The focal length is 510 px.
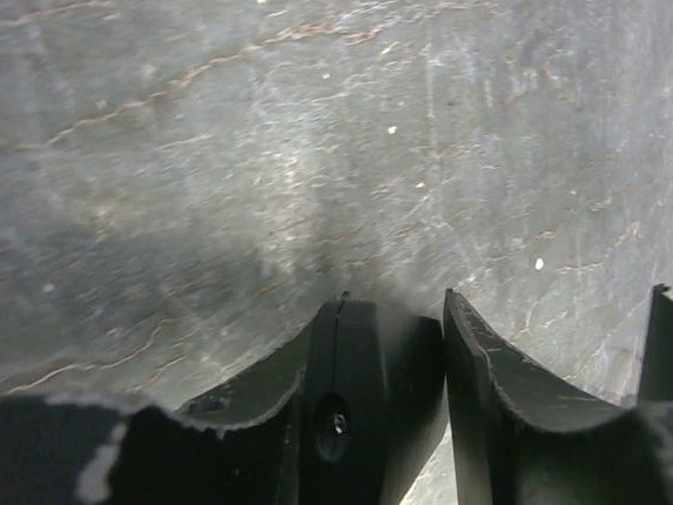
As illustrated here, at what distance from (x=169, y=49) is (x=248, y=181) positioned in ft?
0.127

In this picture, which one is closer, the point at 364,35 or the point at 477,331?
the point at 477,331

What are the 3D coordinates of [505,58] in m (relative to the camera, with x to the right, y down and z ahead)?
(0.079, -0.091, 0.225)

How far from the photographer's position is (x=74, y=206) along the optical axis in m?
0.122

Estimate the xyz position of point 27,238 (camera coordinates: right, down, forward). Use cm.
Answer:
(-6.5, -0.3, 11.7)

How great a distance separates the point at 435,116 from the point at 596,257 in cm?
19.4

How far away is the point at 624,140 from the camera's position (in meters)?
0.332

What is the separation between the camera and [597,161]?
305mm

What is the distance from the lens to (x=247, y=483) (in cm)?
5.9

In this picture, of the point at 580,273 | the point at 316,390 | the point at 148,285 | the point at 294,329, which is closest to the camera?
the point at 316,390

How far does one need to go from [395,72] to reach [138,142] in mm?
94

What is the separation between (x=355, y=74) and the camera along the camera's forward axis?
0.168 metres

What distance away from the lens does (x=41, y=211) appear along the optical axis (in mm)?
118

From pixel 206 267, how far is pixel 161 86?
48 mm

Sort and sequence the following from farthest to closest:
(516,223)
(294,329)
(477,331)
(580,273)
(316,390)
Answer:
(580,273) > (516,223) > (294,329) > (477,331) > (316,390)

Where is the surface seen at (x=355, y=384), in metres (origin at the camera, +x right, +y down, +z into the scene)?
(0.003, 0.021, 0.081)

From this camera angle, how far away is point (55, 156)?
0.118 m

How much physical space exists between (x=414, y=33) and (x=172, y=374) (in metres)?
0.141

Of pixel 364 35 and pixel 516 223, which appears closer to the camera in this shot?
pixel 364 35

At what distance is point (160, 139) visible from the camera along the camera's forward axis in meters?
0.132

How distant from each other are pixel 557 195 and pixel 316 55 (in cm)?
17.8

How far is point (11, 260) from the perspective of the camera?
0.116 metres

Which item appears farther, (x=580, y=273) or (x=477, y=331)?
(x=580, y=273)
